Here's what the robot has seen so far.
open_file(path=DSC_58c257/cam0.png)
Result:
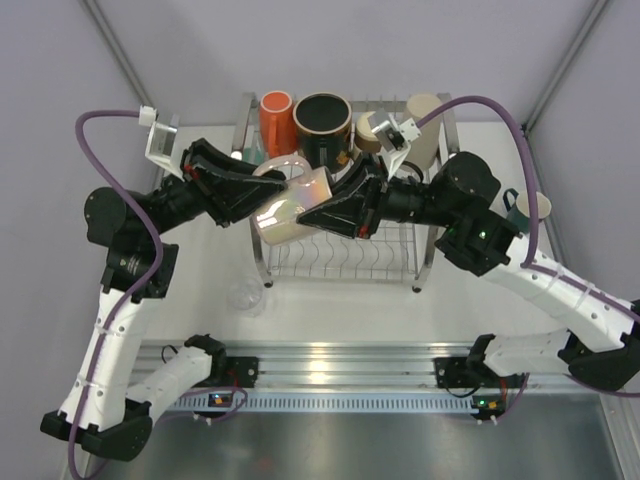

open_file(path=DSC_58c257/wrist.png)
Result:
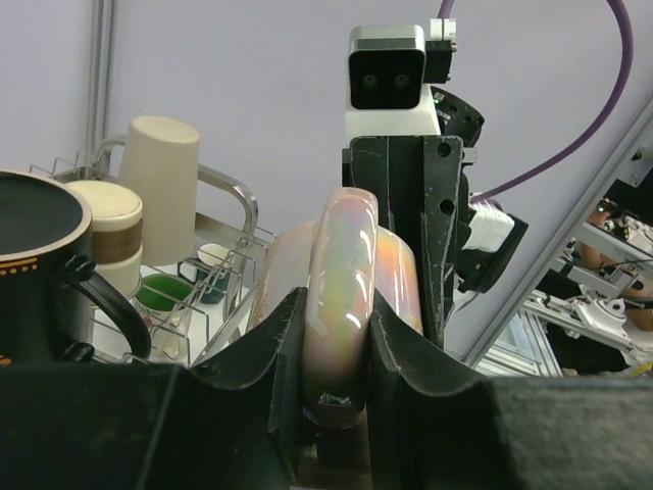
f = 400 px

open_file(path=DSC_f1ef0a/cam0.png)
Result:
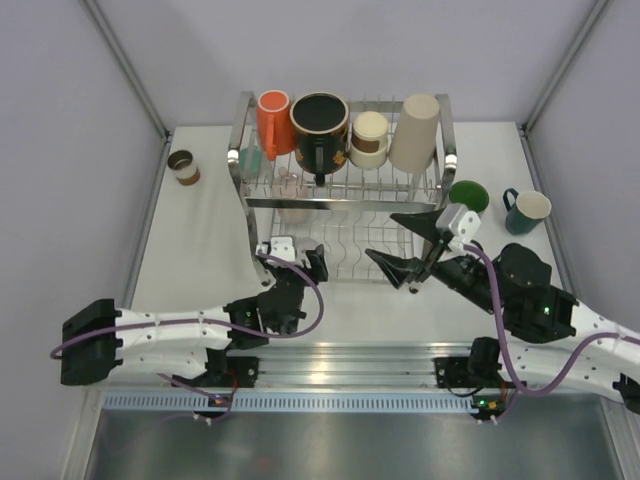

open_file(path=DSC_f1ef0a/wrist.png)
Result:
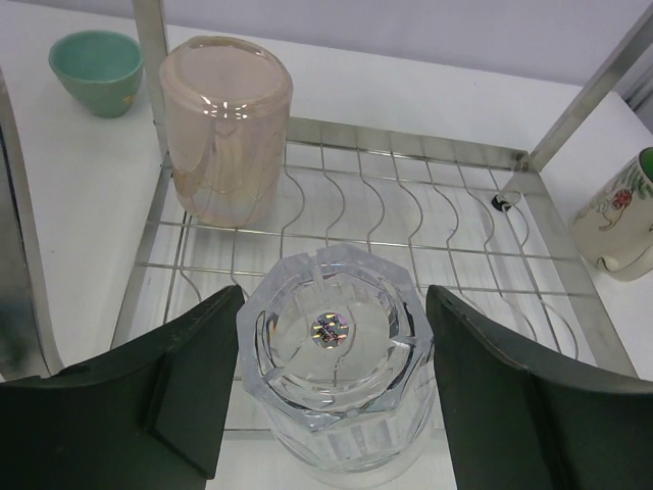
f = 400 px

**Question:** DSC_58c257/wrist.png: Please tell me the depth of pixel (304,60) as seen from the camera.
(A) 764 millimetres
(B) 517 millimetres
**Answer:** (A) 764 millimetres

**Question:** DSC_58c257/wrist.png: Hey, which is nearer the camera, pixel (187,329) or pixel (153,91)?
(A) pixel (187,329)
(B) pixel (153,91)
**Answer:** (A) pixel (187,329)

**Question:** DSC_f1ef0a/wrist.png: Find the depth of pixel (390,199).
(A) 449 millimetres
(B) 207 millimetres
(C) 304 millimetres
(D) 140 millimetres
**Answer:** (A) 449 millimetres

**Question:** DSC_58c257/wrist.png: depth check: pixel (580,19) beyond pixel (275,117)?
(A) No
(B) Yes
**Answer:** (A) No

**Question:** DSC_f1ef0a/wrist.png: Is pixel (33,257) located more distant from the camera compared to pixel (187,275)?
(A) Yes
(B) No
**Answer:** (B) No

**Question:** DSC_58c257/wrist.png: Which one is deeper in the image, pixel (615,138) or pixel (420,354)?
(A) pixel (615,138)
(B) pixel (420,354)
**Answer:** (A) pixel (615,138)

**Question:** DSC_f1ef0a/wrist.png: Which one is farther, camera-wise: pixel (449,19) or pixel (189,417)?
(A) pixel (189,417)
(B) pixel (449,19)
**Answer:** (B) pixel (449,19)

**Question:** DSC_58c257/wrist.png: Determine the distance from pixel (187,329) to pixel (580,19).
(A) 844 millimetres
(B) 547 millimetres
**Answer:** (A) 844 millimetres

